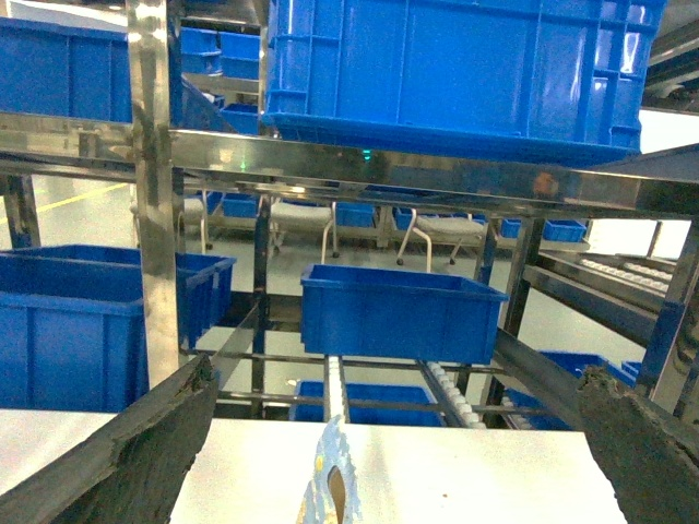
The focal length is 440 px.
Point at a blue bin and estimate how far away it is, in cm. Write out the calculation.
Pixel: (365, 311)
Endpoints: (302, 308), (496, 320)
Apparent size = √((496 − 302)² + (320 − 308)²) = 194 px
Physical size ≈ 44.7 cm
Distance = focal length × physical size / apparent size = 440 × 44.7 / 194 = 101.4 cm
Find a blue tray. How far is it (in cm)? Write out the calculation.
Pixel: (537, 81)
Endpoints: (269, 82), (643, 82)
Apparent size = 643 − 269 = 374 px
Physical size ≈ 39.3 cm
Distance = focal length × physical size / apparent size = 440 × 39.3 / 374 = 46.2 cm
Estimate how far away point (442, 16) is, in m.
0.435
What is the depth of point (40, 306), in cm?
57.8
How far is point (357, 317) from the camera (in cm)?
99.2
